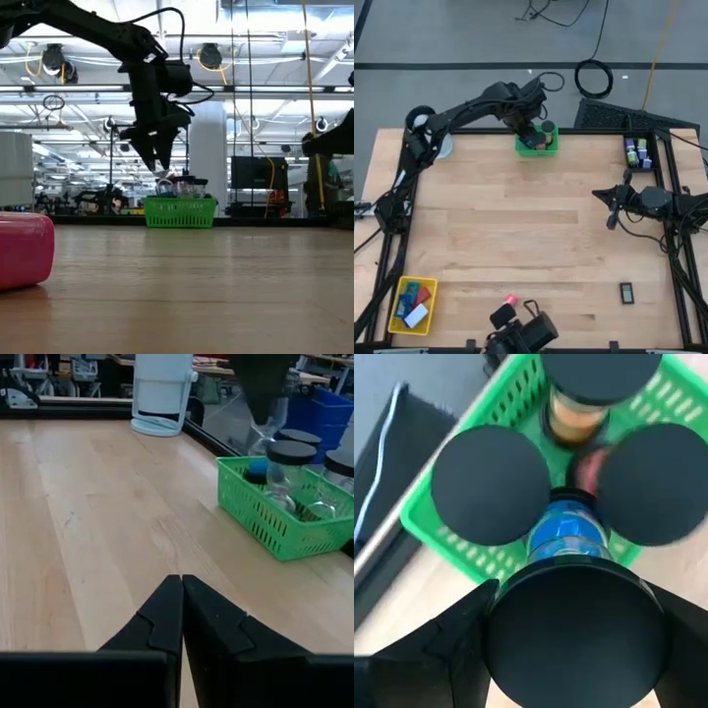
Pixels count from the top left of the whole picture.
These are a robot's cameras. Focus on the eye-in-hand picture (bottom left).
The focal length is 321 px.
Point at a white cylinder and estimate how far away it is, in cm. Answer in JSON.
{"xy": [162, 393], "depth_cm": 57.5}
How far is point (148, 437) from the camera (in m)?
0.607
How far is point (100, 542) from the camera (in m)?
0.322
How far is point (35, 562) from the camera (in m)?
0.286
